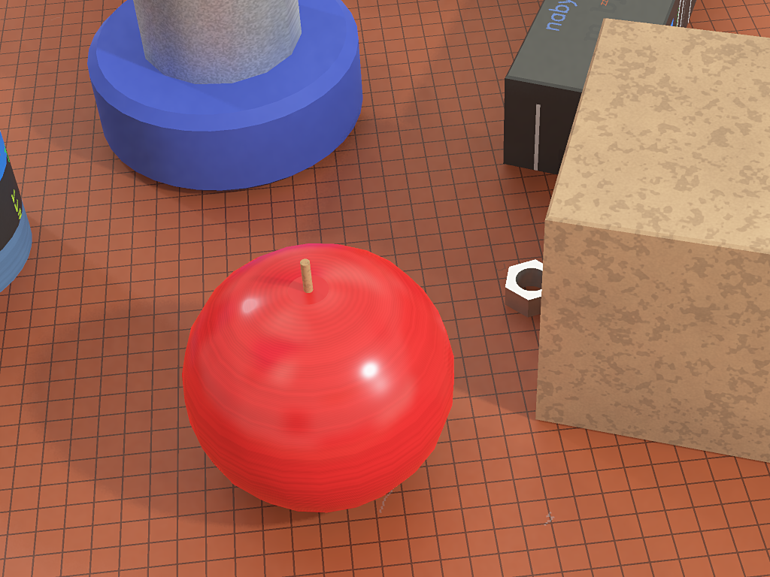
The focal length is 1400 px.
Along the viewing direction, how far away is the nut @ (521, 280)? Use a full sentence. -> Measured from the camera, the nut @ (521, 280) is 45.8 centimeters away.
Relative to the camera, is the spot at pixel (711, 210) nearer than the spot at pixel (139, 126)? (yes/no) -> Yes
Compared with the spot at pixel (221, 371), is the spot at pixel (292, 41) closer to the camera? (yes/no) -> No
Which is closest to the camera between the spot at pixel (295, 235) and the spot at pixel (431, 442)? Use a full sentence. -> Between the spot at pixel (295, 235) and the spot at pixel (431, 442), the lens is nearest to the spot at pixel (431, 442).
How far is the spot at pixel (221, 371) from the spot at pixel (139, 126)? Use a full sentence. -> distance from the spot at pixel (221, 371) to the spot at pixel (139, 126) is roughly 15.0 centimeters
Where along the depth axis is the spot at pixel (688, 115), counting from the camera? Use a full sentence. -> The camera is separated from the spot at pixel (688, 115) by 38.8 centimeters.
